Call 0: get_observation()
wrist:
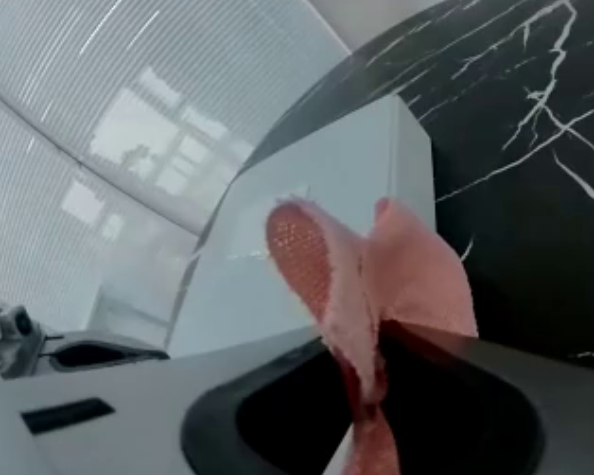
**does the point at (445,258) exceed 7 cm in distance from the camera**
Yes

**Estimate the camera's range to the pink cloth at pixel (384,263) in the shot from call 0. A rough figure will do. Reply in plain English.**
From the lens, the pink cloth at pixel (384,263) in the shot from call 0 is about 11 cm away.

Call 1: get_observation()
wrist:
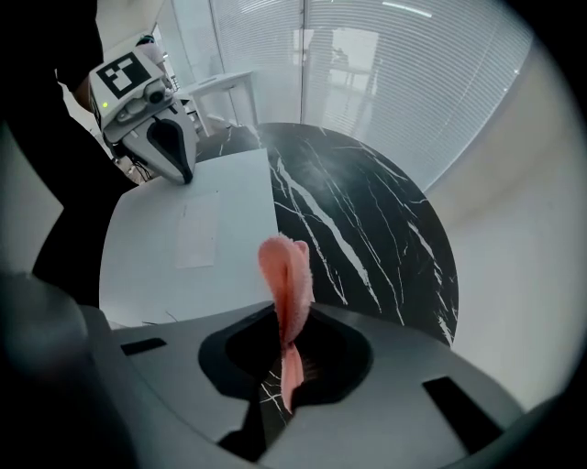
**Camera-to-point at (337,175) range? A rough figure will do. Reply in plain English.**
The range from the camera to the point at (337,175) is 25 cm.

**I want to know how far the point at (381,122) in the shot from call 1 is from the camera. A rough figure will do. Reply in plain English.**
The picture puts the point at (381,122) in the shot from call 1 at a depth of 61 cm.

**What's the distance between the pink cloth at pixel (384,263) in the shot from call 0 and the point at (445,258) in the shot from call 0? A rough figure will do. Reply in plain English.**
The segment joining the pink cloth at pixel (384,263) in the shot from call 0 and the point at (445,258) in the shot from call 0 has a length of 3 cm.

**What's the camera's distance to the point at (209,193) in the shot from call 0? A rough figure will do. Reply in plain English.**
From the look of it, the point at (209,193) in the shot from call 0 is 129 cm from the camera.

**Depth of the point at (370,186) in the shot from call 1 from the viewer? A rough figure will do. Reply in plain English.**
The point at (370,186) in the shot from call 1 sits 24 cm from the camera.

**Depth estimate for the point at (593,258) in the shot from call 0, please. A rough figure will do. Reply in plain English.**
Measured from the camera, the point at (593,258) in the shot from call 0 is 10 cm away.

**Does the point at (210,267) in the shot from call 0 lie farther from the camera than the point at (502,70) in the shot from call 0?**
Yes

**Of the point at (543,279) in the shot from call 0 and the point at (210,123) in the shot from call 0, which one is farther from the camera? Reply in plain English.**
Between the point at (210,123) in the shot from call 0 and the point at (543,279) in the shot from call 0, the one lying at greater depth is the point at (210,123) in the shot from call 0.

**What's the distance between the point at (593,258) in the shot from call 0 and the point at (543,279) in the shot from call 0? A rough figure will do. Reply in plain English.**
Between the point at (593,258) in the shot from call 0 and the point at (543,279) in the shot from call 0, the distance is 3 cm.

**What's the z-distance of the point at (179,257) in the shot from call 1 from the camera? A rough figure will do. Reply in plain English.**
From where the picture was taken, the point at (179,257) in the shot from call 1 is about 13 cm away.

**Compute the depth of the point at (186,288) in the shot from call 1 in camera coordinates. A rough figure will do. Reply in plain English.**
Seen from the camera, the point at (186,288) in the shot from call 1 lies at a depth of 12 cm.

